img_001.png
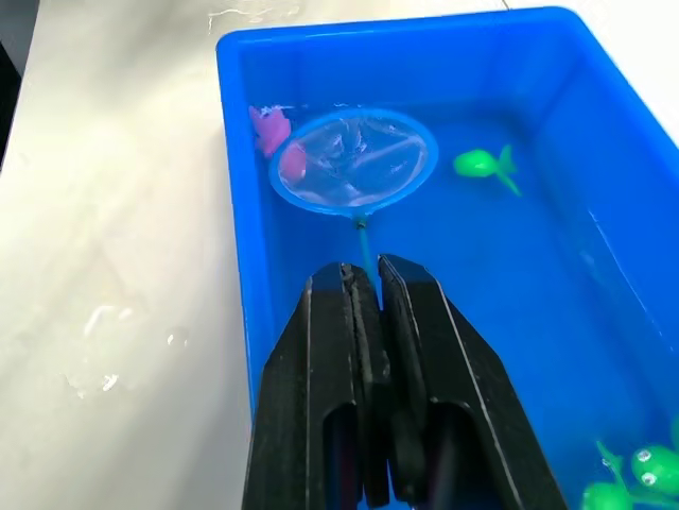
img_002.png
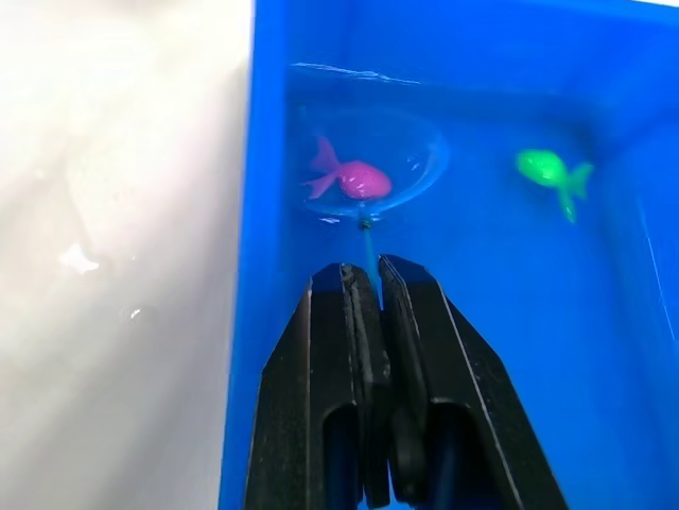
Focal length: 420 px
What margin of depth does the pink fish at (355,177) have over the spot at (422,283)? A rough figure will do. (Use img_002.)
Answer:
~11 cm
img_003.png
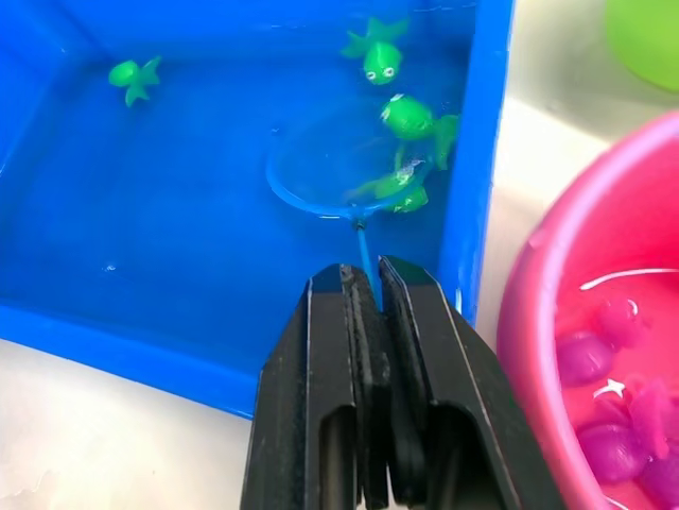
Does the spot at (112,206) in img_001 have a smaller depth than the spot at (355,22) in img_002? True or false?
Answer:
false
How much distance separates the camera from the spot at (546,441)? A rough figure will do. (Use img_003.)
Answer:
~7 cm
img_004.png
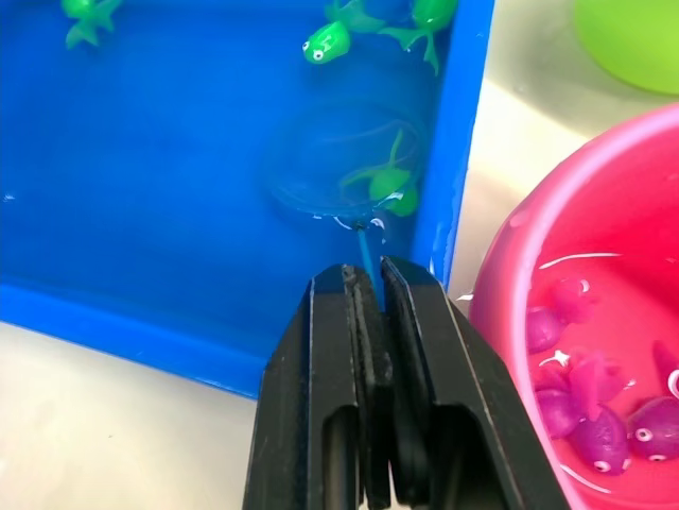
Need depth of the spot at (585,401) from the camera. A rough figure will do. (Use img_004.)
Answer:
~14 cm
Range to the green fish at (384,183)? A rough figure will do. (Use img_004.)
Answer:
~16 cm
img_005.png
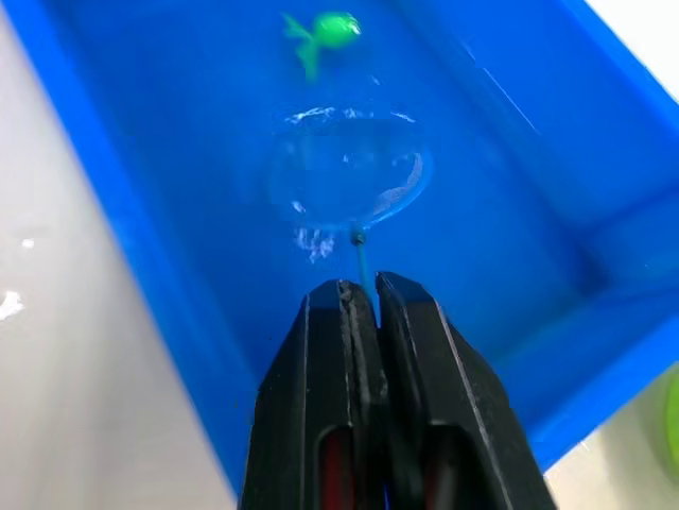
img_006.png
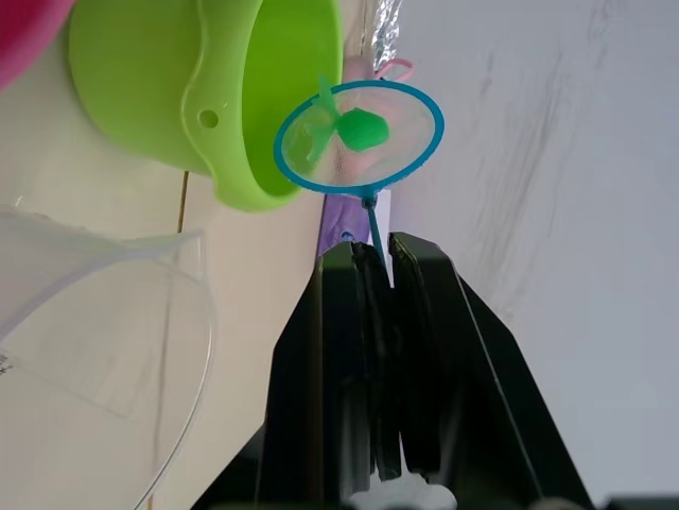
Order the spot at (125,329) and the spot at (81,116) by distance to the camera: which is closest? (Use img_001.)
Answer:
the spot at (125,329)
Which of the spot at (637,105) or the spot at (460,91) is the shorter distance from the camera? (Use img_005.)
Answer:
the spot at (637,105)
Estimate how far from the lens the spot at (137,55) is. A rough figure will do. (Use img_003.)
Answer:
~25 cm
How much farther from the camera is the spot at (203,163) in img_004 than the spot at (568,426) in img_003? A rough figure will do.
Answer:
12 cm
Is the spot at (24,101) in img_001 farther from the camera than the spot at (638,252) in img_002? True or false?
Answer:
true
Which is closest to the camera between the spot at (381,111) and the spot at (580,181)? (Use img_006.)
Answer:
the spot at (381,111)
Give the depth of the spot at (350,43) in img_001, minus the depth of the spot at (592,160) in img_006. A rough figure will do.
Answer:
-38 cm
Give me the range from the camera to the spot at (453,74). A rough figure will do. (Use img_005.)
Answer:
~21 cm
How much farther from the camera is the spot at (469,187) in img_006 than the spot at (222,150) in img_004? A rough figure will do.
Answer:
49 cm
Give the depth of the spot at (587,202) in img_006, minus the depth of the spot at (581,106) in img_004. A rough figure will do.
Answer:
42 cm
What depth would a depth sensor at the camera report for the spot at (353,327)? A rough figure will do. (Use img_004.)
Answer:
~7 cm
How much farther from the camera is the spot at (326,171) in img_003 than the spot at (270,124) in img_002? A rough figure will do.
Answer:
6 cm
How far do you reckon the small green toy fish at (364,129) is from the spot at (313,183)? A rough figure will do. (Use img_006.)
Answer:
~4 cm
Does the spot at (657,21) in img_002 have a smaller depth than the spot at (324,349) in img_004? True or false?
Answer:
false
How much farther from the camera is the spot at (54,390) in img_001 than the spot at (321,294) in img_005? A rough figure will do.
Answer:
12 cm
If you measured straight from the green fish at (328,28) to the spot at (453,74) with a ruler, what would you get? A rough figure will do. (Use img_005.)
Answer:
~7 cm
